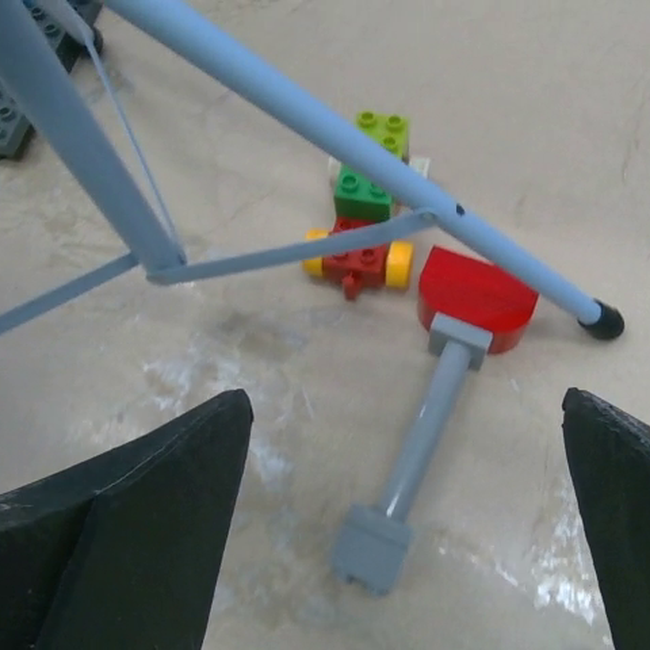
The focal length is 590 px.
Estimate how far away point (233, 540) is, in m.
0.290
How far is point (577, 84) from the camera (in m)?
0.422
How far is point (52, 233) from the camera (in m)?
0.363
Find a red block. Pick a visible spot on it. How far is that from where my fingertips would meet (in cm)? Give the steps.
Where the fingertips would meet: pixel (400, 437), depth ≈ 14.8 cm
Red block: pixel (470, 290), depth ≈ 31.4 cm
Ahead = object depth − fingertip depth = 31.4 − 14.8 = 16.6 cm
Right of the fingertips ≈ 3.5 cm
Down from the fingertips ≈ -4.9 cm
Distance = √(ahead² + right² + down²) = √(16.6² + 3.5² + (-4.9)²) = 17.7 cm
